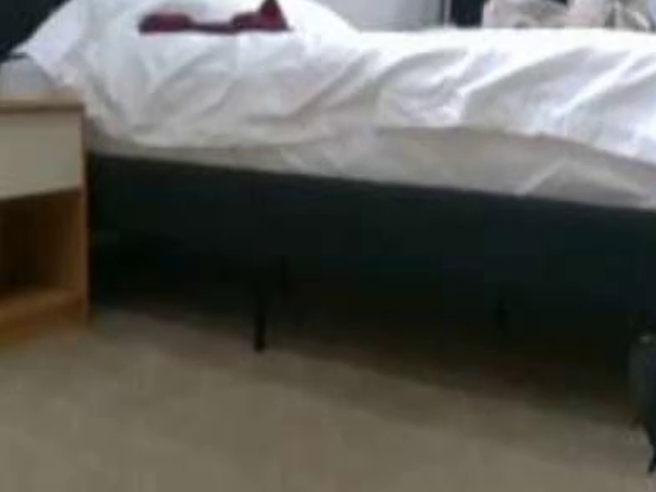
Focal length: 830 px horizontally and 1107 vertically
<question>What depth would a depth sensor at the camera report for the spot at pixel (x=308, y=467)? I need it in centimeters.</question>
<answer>140 centimeters</answer>
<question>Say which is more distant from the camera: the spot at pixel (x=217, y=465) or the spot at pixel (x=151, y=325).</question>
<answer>The spot at pixel (x=151, y=325)</answer>
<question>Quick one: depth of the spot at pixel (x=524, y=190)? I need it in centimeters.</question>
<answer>166 centimeters</answer>
